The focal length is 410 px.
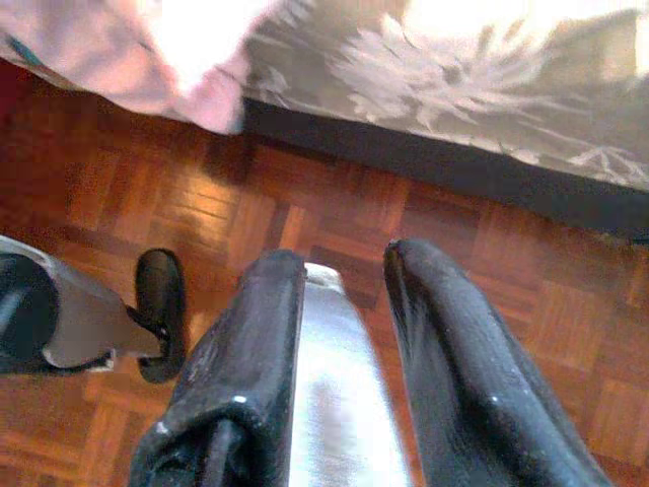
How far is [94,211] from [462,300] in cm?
71.2

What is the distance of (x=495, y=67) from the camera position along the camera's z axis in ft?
0.935

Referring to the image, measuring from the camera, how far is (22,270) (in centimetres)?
28.8

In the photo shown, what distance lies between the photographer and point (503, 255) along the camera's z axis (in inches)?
26.40

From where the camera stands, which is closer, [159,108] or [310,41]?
[310,41]

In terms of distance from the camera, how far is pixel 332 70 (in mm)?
332

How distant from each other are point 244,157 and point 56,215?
321mm

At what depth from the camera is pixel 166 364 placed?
0.632 metres

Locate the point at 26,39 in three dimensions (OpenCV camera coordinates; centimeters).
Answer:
(-21.8, -14.9, 30.2)

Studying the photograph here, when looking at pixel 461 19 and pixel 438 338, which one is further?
pixel 461 19

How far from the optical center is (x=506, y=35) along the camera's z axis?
258 millimetres

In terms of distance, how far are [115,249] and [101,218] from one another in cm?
5.4

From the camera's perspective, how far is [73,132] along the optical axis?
2.147 ft

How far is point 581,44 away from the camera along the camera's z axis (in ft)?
0.836

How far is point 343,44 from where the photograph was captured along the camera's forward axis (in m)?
0.295

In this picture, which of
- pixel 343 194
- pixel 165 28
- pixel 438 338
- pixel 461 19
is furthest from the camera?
pixel 343 194

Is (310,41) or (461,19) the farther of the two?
(310,41)

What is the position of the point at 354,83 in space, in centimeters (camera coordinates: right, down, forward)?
(2.9, -13.3, 34.5)

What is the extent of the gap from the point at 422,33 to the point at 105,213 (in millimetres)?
580

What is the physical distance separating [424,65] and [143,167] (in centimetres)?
51.4

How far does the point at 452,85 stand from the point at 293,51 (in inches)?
5.03

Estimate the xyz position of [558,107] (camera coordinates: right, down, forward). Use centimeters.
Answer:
(18.8, -10.5, 31.7)

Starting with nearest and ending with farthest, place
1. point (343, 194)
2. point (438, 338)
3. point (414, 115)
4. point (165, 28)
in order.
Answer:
point (438, 338)
point (165, 28)
point (414, 115)
point (343, 194)
